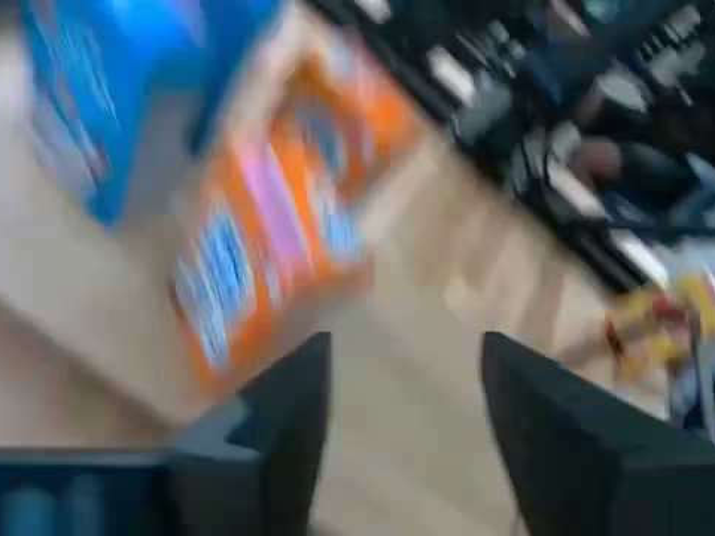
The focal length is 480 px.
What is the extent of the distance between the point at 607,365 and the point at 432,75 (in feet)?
1.447

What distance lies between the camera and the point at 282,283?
18.8 cm

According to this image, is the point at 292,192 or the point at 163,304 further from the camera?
the point at 163,304

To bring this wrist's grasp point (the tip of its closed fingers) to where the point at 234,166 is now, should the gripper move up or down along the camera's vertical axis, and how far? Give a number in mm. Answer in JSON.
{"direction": "up", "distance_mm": 62}

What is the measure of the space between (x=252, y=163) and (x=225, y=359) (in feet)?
0.310

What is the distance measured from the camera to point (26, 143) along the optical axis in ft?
0.931

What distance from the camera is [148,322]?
0.873 feet

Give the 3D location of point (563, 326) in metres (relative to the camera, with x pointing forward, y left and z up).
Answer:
(0.549, -0.238, -0.068)

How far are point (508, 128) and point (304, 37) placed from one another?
0.900 feet

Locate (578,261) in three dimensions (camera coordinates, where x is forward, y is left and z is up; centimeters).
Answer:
(64.7, -30.1, 0.9)

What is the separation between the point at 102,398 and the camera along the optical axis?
10.93 inches

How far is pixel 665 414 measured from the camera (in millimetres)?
563

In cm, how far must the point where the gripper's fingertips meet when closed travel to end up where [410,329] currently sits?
25.8

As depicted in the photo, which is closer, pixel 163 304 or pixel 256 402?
pixel 256 402

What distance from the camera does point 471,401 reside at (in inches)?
14.06

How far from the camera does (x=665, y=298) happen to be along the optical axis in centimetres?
53.3

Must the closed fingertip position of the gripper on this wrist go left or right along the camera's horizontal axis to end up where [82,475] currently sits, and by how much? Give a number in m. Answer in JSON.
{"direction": "left", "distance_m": 0.032}

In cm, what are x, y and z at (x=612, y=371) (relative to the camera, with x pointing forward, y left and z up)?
(55.3, -29.9, -12.1)

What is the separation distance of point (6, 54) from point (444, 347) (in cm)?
39.5

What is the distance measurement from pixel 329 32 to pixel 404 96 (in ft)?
0.413

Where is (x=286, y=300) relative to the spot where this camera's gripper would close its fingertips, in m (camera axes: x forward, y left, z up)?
(0.080, 0.040, 0.007)

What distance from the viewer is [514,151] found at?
60.9cm

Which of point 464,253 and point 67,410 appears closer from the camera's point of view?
point 67,410

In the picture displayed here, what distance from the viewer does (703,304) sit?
50.1 centimetres

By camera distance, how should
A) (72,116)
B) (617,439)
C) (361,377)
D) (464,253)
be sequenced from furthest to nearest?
(464,253) > (361,377) > (72,116) > (617,439)

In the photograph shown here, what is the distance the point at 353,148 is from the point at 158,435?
0.650 ft

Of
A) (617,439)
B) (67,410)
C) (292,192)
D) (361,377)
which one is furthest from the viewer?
(361,377)
